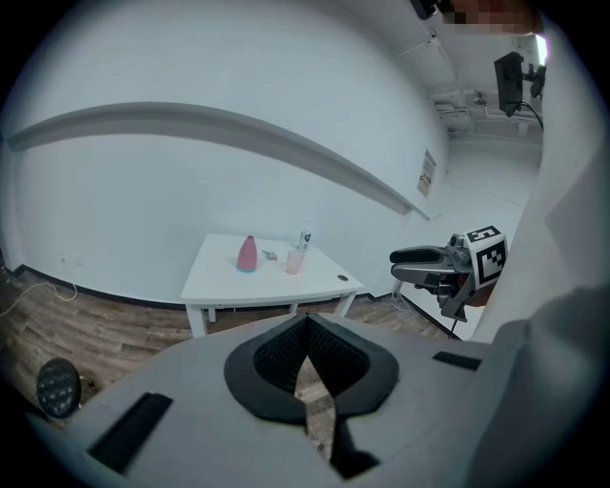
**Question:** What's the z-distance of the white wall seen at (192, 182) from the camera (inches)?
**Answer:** 27.6 inches.

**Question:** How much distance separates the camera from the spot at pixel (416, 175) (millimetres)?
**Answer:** 1352 millimetres.

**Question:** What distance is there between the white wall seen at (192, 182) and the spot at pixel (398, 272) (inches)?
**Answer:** 41.8 inches.

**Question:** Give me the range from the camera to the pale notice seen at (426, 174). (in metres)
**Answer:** 1.496 metres.

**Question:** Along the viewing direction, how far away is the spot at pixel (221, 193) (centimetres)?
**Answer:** 80.4 centimetres.

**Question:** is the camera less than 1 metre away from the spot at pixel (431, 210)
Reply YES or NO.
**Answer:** NO.

